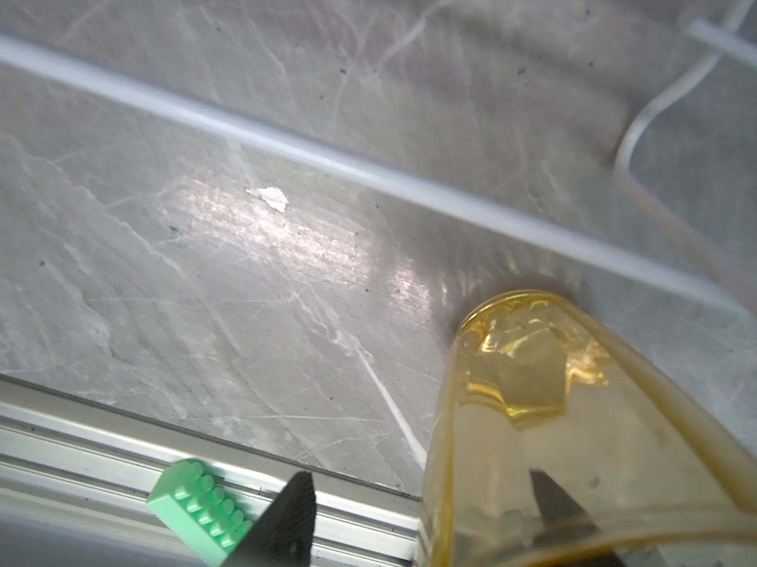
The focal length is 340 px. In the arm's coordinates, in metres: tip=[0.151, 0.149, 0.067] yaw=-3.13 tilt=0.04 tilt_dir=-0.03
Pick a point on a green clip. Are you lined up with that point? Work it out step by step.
Green clip: at (200, 505)
Where the gripper would land: (430, 356)
Gap right in the image ≈ -0.115 m
Gap up in the image ≈ -0.079 m
Image right, in the arm's axes = (cos(yaw), sin(yaw)) = (cos(-3.13), sin(-3.13)) = (-1.000, -0.012)
Image up, in the arm's axes = (-sin(yaw), cos(yaw)) = (0.012, -1.000)
Move = gap right × image right + gap up × image up = -0.115 × (-1.000, -0.012) + (-0.079) × (0.012, -1.000) = (0.114, 0.080) m
Target = tip + move = (0.151, 0.149) + (0.114, 0.080) = (0.265, 0.229) m
Distance to move = √(0.114² + 0.080²) = 0.139 m
Lined up (within 0.02 m)? 0.139 ≥ 0.02, so no
